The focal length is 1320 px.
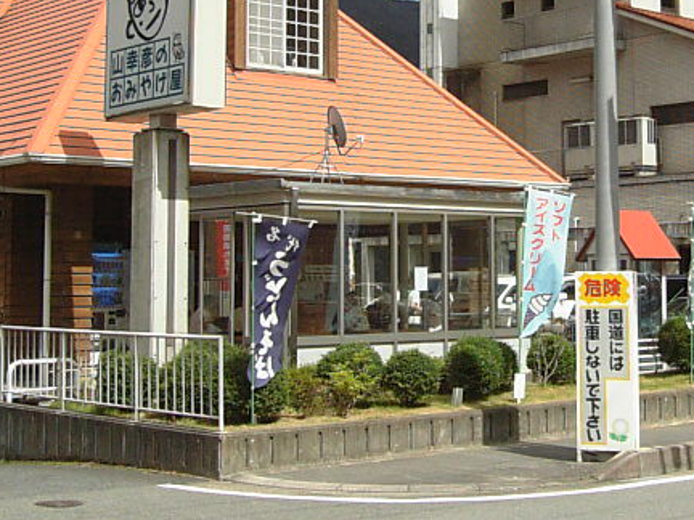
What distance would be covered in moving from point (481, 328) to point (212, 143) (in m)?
4.58

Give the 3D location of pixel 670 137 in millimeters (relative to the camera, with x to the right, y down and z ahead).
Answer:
(9913, -3735, 39564)

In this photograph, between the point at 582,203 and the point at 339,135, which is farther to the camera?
the point at 582,203

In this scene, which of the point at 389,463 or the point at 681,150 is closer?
the point at 389,463

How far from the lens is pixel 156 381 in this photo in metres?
13.6

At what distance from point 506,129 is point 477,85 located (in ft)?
8.70

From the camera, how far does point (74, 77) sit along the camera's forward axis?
18.1 m

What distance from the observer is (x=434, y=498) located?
1141 cm

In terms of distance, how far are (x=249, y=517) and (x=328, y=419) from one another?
3.22m

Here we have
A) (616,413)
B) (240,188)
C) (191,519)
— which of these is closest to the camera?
(191,519)

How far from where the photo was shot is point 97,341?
17.0m

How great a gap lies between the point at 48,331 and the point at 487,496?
5.92m

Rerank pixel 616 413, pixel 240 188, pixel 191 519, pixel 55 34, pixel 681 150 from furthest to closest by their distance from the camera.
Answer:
pixel 681 150 > pixel 55 34 > pixel 240 188 > pixel 616 413 > pixel 191 519

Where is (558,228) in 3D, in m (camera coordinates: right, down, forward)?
(2.43, -0.36, 15.05)

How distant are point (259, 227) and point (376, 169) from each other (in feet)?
23.4

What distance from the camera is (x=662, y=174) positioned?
3961 centimetres

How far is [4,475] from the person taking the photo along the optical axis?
13.3 meters

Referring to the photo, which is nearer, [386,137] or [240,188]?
[240,188]

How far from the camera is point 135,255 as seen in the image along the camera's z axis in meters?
15.4

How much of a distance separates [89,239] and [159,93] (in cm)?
354

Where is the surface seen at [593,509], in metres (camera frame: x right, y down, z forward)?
(1.96, 1.97, 10.55)

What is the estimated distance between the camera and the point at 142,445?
13252mm

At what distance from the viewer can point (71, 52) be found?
19.0 m
